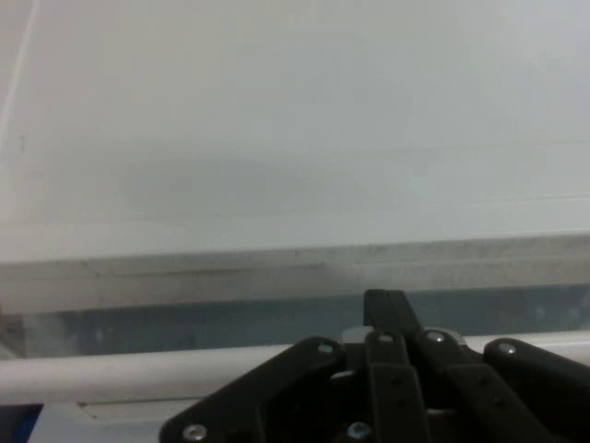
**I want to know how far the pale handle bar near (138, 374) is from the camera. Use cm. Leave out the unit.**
23.5

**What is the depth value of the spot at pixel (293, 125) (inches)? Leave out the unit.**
11.1

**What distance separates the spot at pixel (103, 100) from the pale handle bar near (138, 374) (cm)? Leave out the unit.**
14.8

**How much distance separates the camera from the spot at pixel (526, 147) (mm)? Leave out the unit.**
270

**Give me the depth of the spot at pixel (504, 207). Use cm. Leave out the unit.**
25.2

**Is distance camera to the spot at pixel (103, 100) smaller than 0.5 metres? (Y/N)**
Y.

